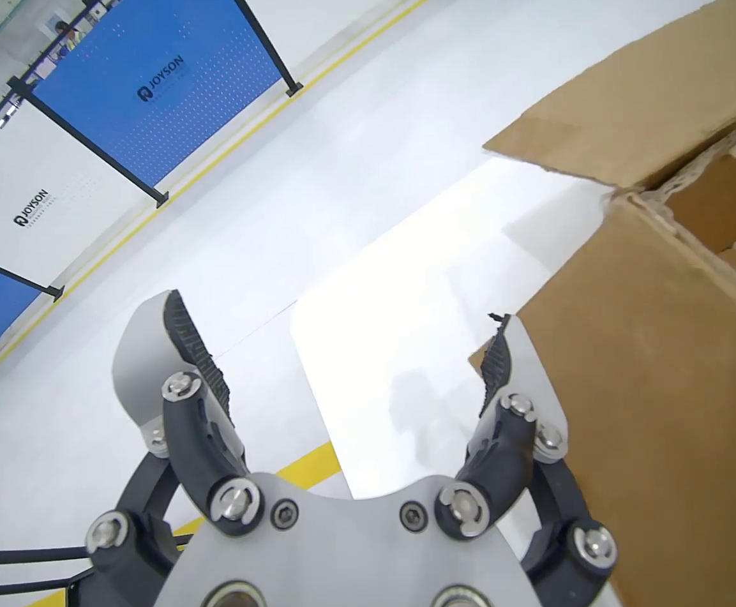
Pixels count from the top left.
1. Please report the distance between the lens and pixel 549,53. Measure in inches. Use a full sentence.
Pixel 549,53 lies at roughly 56in from the camera.
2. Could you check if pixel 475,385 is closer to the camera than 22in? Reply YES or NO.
YES
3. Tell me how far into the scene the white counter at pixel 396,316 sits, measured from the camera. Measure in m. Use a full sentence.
The white counter at pixel 396,316 sits 0.33m from the camera.
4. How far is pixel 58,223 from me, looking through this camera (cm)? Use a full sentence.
The estimated depth of pixel 58,223 from the camera is 218cm.
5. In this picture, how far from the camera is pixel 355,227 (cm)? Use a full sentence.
The depth of pixel 355,227 is 140cm.
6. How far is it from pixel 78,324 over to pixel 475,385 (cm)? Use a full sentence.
Between pixel 78,324 and pixel 475,385, the distance is 289cm.
